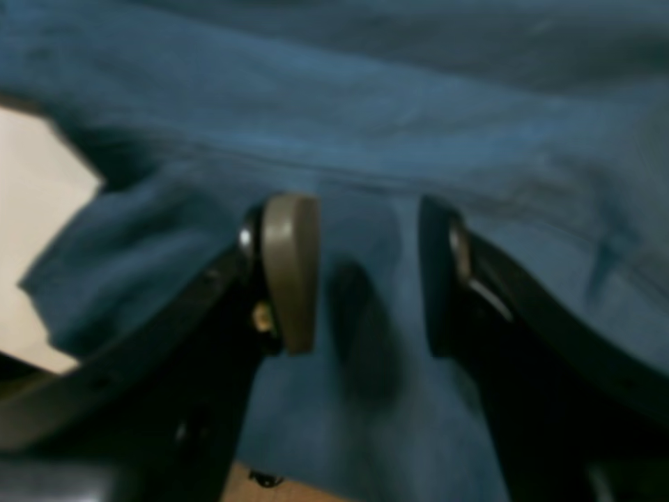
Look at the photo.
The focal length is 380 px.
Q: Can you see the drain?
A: Nope.
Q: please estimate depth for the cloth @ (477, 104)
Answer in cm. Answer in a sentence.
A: It's 15.5 centimeters away.
